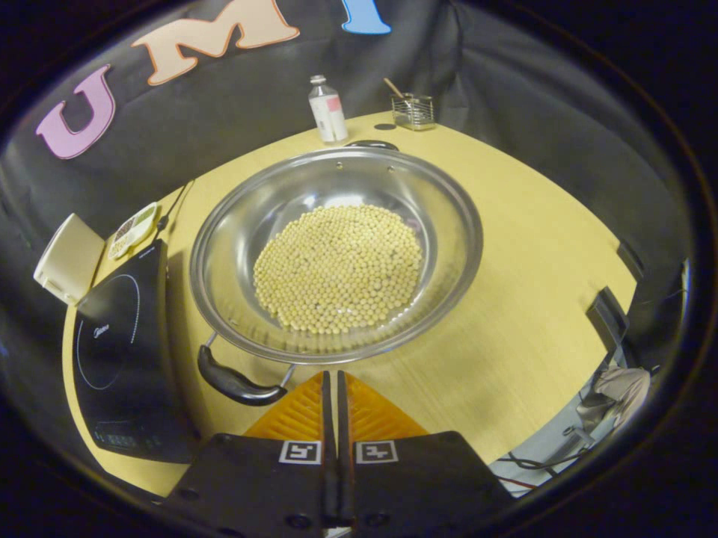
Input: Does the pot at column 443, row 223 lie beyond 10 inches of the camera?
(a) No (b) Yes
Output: a
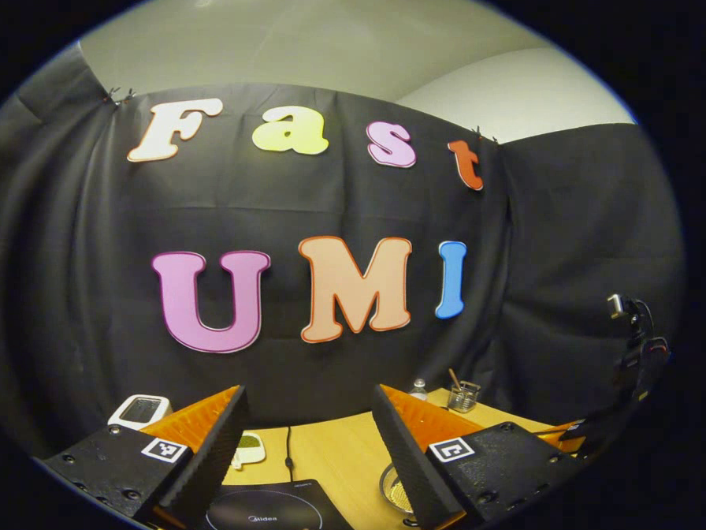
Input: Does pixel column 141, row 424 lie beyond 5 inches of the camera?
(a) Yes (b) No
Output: a
